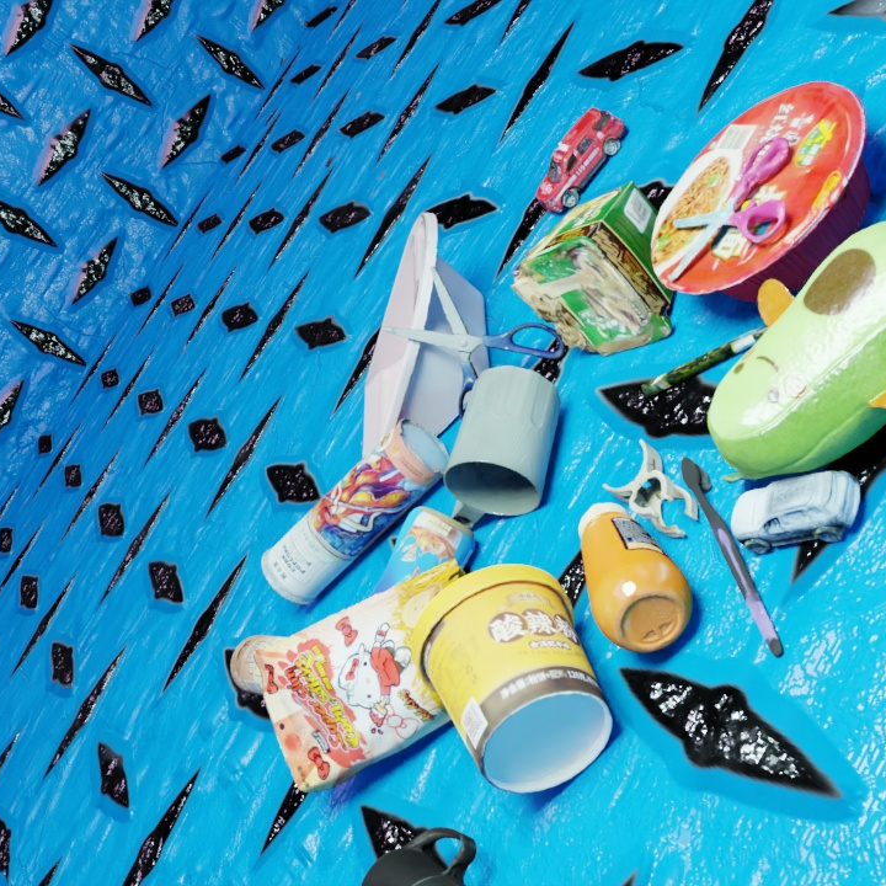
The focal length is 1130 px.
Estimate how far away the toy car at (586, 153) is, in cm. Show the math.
Edges: (614, 115), (542, 206)
True size across the view ≈ 12.3 cm
Size in the image = √((614 − 542)² + (206 − 115)²) = 116 px
Depth = focal length × true size / size in the image = 1130 × 12.3 / 116 = 119.8 cm
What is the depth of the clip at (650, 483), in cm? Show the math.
Edges: (640, 440), (683, 537)
True size across the view ≈ 7.8 cm
Size in the image = √((683 − 640)² + (537 − 440)²) = 106 px
Depth = focal length × true size / size in the image = 1130 × 7.8 / 106 = 83.2 cm
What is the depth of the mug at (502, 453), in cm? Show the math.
Edges: (509, 365), (473, 522)
True size across the view ≈ 14.0 cm
Size in the image = √((509 − 473)² + (522 − 365)²) = 161 px
Depth = focal length × true size / size in the image = 1130 × 14.0 / 161 = 98.3 cm
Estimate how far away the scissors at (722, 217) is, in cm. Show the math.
Edges: (786, 139), (671, 279)
True size across the view ≈ 13.4 cm
Size in the image = √((786 − 671)² + (279 − 139)²) = 181 px
Depth = focal length × true size / size in the image = 1130 × 13.4 / 181 = 83.7 cm
